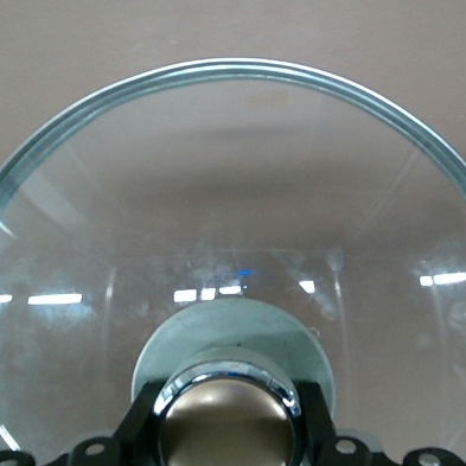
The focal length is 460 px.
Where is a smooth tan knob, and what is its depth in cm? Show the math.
Pixel: (225, 435)
Edge pixels: (160, 446), (293, 435)
Size in the image = sqrt((293 - 160)^2 + (446 - 435)^2) = 133 px
True size: about 3.8 cm
Depth = focal length * true size / size in the image = 460 * 3.8 / 133 = 13.1 cm
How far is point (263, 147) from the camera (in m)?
0.36
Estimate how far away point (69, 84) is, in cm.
38.4
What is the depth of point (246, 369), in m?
0.13
